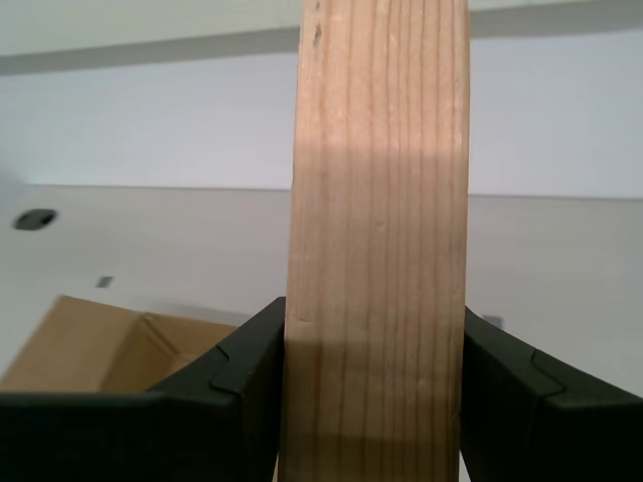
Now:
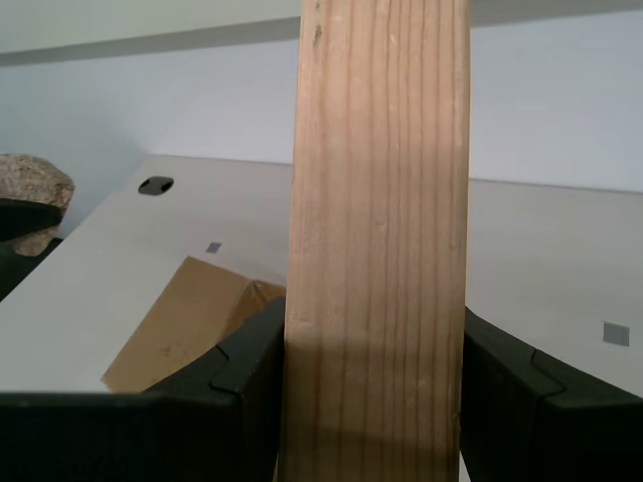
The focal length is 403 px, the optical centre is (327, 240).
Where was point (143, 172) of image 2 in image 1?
[19, 205]
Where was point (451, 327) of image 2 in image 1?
on the gripper
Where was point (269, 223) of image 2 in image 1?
[165, 251]
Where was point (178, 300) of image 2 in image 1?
[50, 344]
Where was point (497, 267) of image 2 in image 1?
hidden
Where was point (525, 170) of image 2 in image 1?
hidden
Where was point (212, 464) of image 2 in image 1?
on the gripper
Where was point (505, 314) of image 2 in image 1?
hidden
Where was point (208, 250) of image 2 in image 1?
[98, 284]
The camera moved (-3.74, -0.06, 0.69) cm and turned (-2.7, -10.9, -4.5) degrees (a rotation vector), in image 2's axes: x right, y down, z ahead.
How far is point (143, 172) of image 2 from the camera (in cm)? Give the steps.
Same point in image 1: (19, 205)
Lens distortion: small
Without the rotation = (19, 205) rotated by (2.7, 10.9, 4.5) degrees = (129, 172)
Parallax in x = 129 - 143 = -14 px
Pixels from centre = 129 - 327 = -198 px
Depth = (focal length × move right - pixels from centre × move ahead) / parallax = (403 × (-3.74) - (-198) × 0.69) / (-14) = (-1507.22 - (-136.62)) / (-14) = -1370.6 / (-14) = 97.9 cm
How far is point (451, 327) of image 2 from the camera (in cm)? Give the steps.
Same point in image 1: it moves with the camera, so can't triangulate
Depth ≈ 7.6 cm
